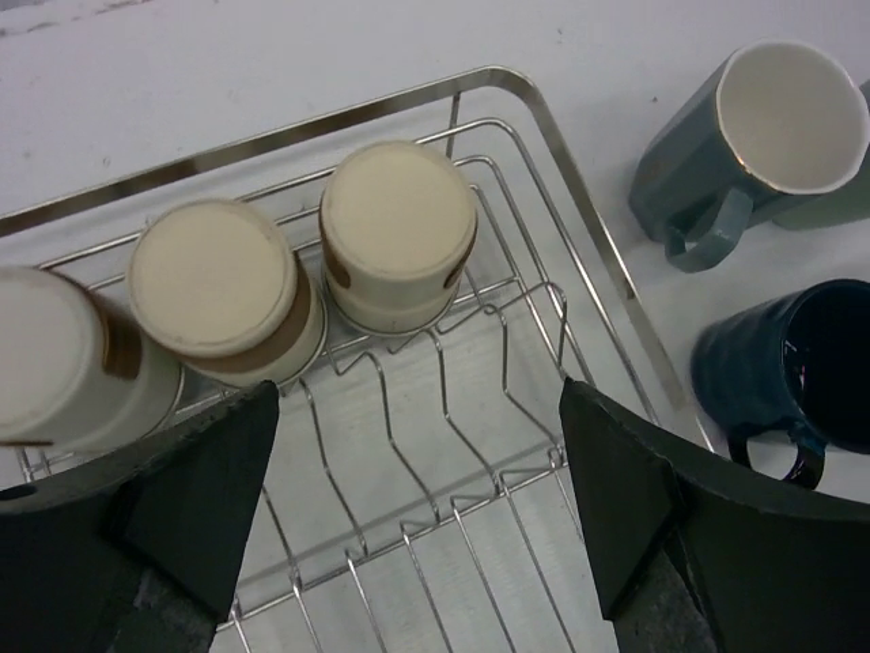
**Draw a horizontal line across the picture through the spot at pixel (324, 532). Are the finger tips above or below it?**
above

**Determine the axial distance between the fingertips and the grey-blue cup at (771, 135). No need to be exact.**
roughly 18 cm

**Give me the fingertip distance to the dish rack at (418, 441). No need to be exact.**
roughly 17 cm

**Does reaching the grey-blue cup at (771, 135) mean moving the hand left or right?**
right

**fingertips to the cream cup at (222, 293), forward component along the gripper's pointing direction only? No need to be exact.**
roughly 6 cm

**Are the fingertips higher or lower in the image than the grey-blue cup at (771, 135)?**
lower

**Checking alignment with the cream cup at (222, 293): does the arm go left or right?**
left

